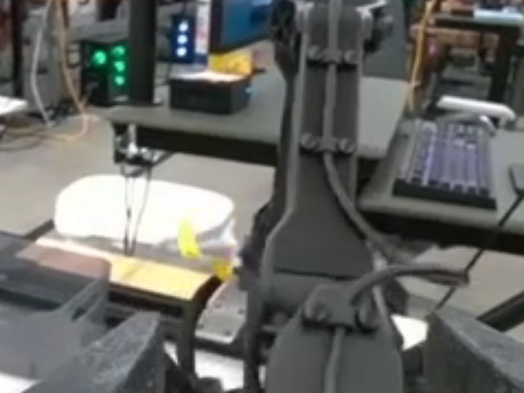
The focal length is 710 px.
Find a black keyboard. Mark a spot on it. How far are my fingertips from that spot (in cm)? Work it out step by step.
Where the fingertips would meet: pixel (302, 352), depth ≈ 11.0 cm
Black keyboard: pixel (446, 165), depth ≈ 119.4 cm
Ahead = object depth - fingertip depth = 119.4 - 11.0 = 108.4 cm
Right of the fingertips ≈ 34.3 cm
Down from the fingertips ≈ -12.3 cm
Distance = √(ahead² + right² + down²) = √(108.4² + 34.3² + (-12.3)²) = 114.4 cm
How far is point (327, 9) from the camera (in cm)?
46.8
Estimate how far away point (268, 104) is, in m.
1.289
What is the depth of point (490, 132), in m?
1.436
